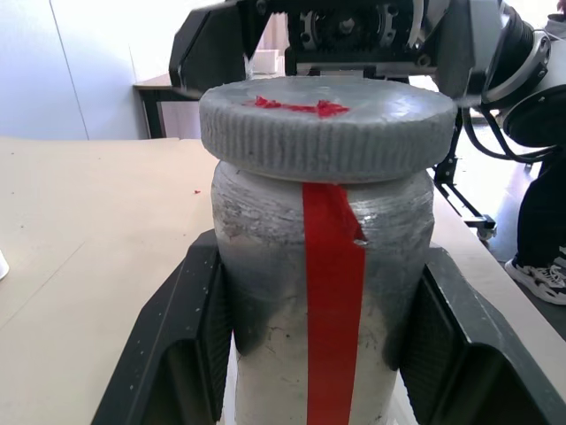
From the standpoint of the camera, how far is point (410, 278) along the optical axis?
0.066m

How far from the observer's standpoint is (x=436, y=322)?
0.210 feet

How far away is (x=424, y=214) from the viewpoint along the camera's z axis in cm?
6.4

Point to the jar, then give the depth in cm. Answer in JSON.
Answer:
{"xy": [265, 265], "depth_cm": 6.3}

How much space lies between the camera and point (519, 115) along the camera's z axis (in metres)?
0.282

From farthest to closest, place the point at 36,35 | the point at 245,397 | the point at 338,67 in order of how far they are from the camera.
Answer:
the point at 36,35
the point at 338,67
the point at 245,397

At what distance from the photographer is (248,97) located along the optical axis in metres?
0.064

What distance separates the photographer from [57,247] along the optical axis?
0.333 meters

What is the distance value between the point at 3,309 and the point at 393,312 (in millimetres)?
308

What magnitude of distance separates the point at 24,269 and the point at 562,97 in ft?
1.515

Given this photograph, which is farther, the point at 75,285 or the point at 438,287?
the point at 75,285

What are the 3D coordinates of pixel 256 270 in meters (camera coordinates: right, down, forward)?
(-0.005, 0.010, 0.064)

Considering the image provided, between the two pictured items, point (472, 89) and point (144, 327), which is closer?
point (144, 327)

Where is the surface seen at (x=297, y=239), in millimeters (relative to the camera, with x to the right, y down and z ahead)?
(3, 4, 59)

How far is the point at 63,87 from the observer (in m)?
0.830

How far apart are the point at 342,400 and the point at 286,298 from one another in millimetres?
30

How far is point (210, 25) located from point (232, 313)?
0.297 feet

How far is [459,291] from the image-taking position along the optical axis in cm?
6.5
